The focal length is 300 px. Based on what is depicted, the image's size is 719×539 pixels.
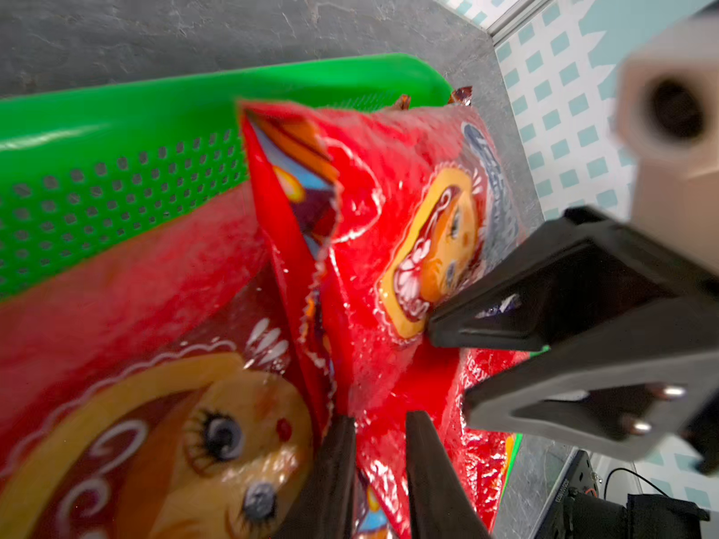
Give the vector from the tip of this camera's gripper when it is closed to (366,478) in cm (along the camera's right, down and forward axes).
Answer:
(-0.3, 1.4, 0.1)

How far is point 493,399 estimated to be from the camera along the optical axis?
4.04 inches

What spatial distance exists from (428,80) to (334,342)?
23.2 cm

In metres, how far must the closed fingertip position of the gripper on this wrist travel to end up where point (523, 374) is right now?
0.054

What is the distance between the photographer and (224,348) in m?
0.081

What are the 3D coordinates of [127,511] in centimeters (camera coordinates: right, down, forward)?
(-4.8, 4.7, 6.7)

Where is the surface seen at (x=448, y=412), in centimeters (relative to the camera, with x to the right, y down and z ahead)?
(4.1, 6.1, 13.8)

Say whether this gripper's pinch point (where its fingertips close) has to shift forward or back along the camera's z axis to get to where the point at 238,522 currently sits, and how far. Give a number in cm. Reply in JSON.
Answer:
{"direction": "back", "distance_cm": 1.8}

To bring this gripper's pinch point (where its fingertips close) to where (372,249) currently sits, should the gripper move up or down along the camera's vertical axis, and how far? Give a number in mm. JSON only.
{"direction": "up", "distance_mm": 54}

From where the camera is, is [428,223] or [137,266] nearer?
[137,266]

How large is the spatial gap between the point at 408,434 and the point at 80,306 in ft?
0.281

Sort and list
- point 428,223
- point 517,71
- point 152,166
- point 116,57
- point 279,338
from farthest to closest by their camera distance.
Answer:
point 517,71, point 116,57, point 152,166, point 428,223, point 279,338

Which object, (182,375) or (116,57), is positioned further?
(116,57)

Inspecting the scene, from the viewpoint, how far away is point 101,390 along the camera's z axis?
0.221 feet

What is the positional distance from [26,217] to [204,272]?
0.081 metres

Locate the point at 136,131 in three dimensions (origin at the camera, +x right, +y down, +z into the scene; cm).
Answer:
(-8.4, -4.9, 11.7)

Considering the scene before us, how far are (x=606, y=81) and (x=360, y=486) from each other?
0.736 meters

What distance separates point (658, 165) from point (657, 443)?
0.099 m

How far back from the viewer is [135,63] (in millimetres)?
207

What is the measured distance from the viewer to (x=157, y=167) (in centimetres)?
13.2

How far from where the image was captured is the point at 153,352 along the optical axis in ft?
0.240

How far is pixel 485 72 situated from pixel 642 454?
61.0cm

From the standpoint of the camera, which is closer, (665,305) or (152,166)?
(665,305)

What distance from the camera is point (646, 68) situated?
3.43 inches

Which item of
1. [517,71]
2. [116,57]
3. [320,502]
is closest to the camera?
[320,502]

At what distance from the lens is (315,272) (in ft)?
0.261

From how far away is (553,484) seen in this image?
0.405m
